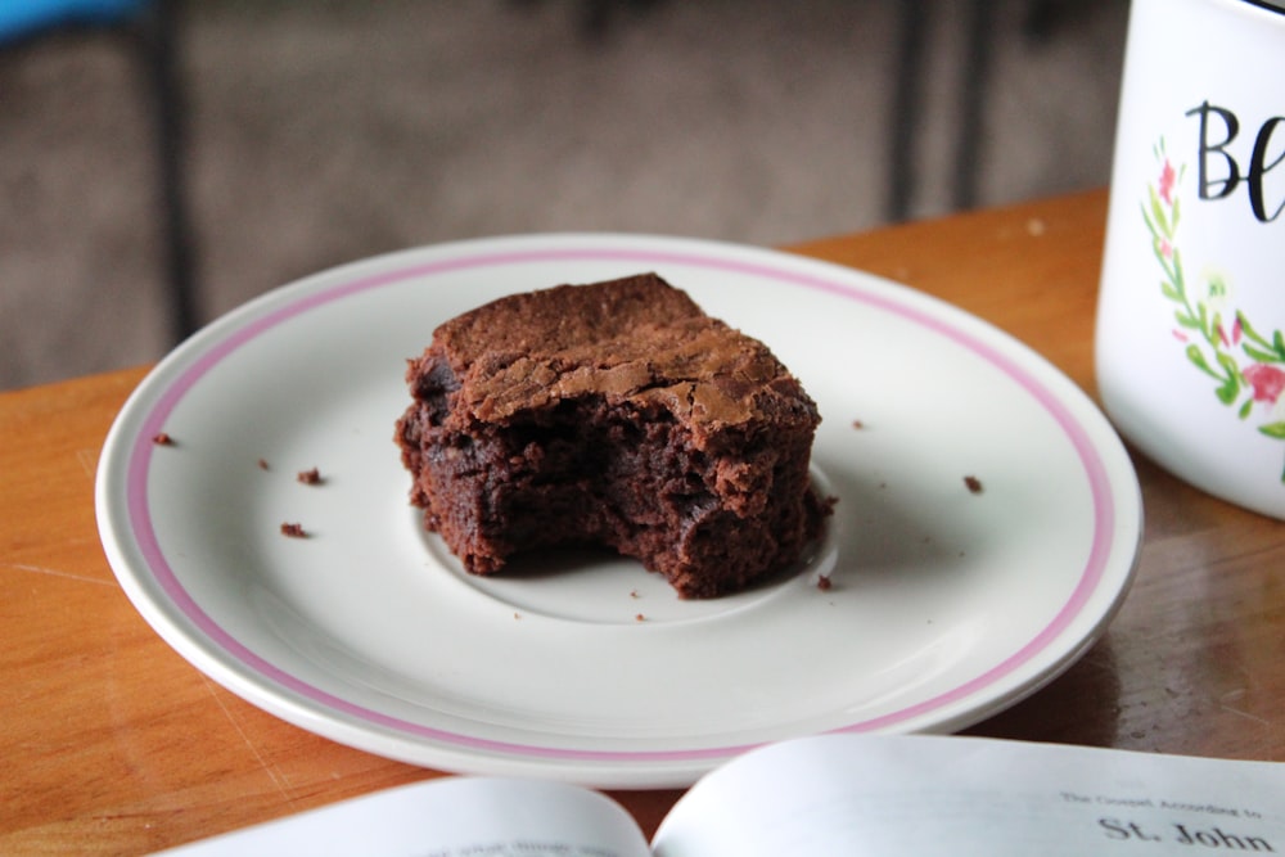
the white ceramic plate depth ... 305 millimeters
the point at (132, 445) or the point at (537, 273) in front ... the point at (132, 445)
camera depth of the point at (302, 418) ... 345 millimeters
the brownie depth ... 314 millimeters
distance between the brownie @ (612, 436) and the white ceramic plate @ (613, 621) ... 28 millimeters
